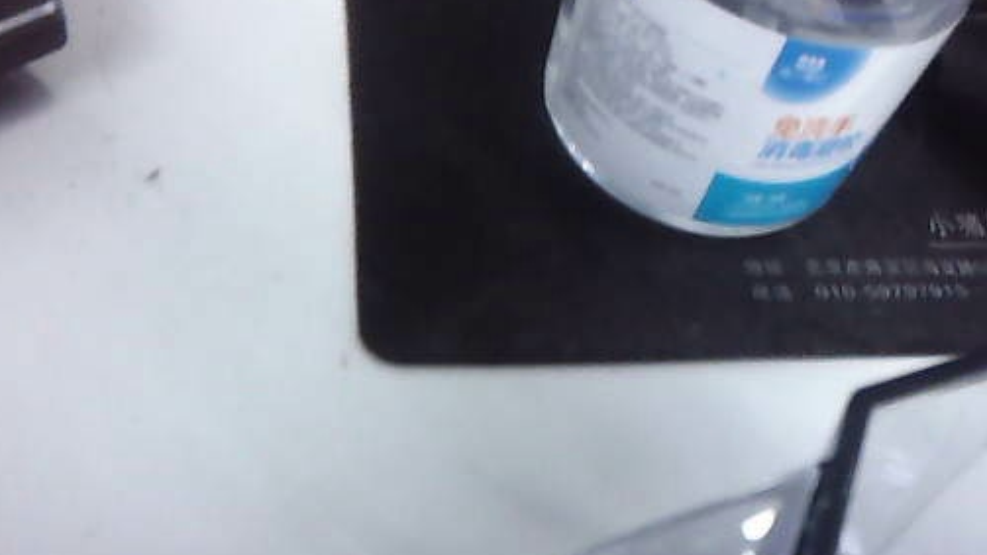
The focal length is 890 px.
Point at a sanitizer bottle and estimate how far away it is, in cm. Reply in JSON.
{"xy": [768, 28], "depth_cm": 16.8}
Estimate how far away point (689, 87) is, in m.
0.183
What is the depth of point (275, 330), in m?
0.184
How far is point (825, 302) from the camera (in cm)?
22.1
